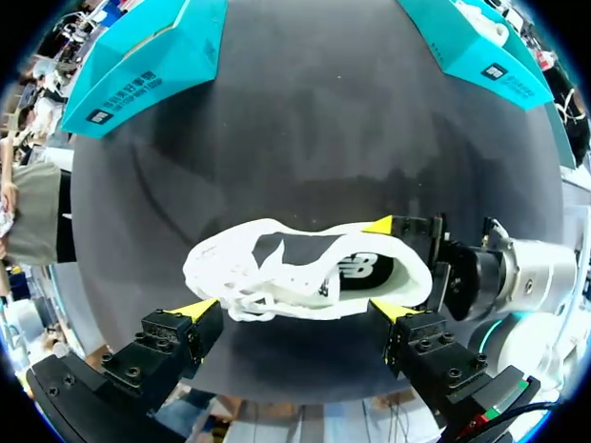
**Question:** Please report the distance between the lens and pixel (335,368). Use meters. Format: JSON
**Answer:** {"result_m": 0.283}

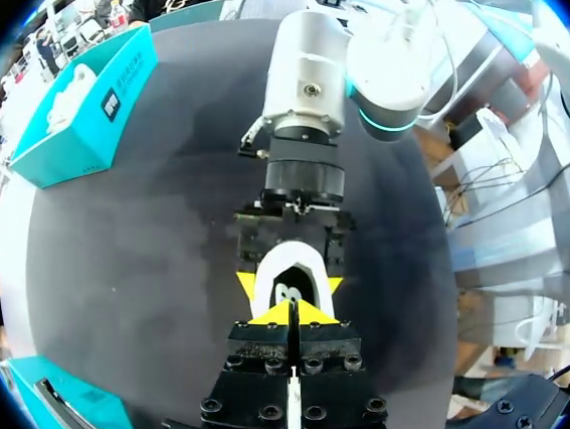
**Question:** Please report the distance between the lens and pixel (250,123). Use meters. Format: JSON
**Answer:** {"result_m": 0.354}

